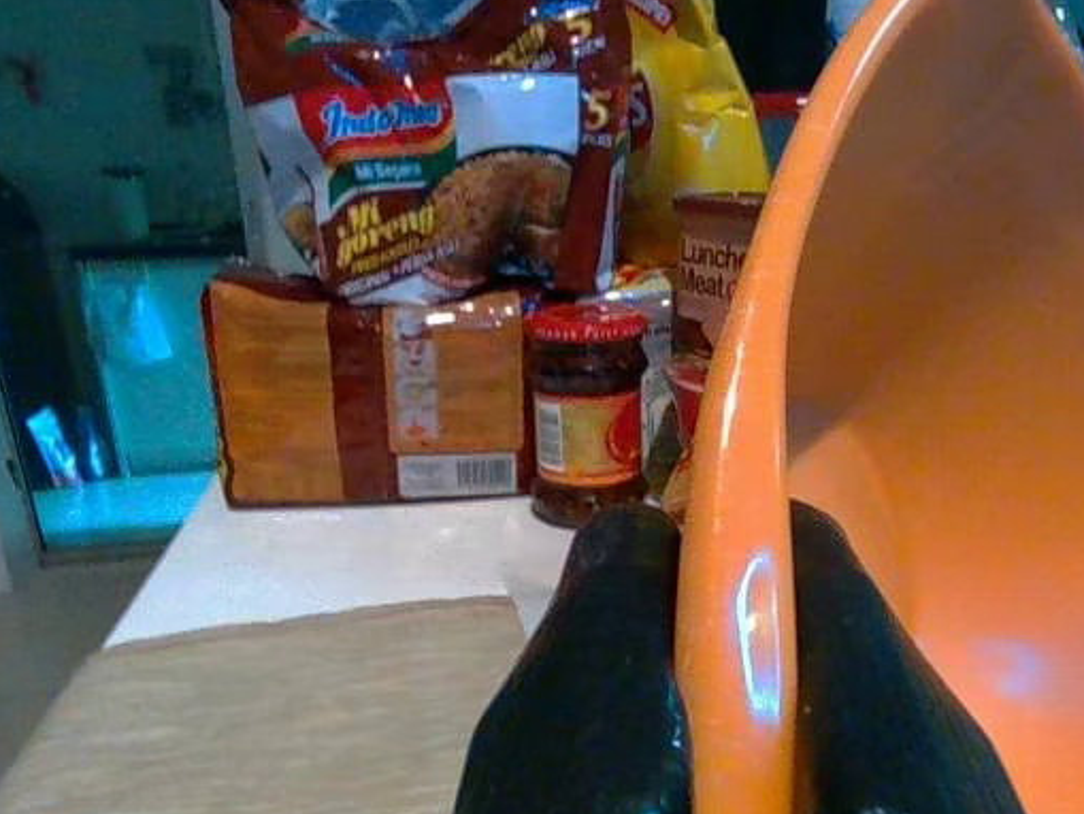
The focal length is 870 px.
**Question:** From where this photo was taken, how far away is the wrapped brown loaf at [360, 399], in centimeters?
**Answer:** Approximately 44.6 cm

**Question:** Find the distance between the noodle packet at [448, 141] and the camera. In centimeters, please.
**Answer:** Approximately 41.6 cm

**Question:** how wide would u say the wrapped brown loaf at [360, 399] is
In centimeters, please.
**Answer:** Approximately 10.5 cm

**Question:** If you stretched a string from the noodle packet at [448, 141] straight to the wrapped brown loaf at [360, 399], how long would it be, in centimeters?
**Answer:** Approximately 13.6 cm

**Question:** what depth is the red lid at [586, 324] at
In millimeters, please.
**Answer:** Approximately 420 mm

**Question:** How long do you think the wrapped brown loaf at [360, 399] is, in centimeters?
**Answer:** Approximately 15.8 cm

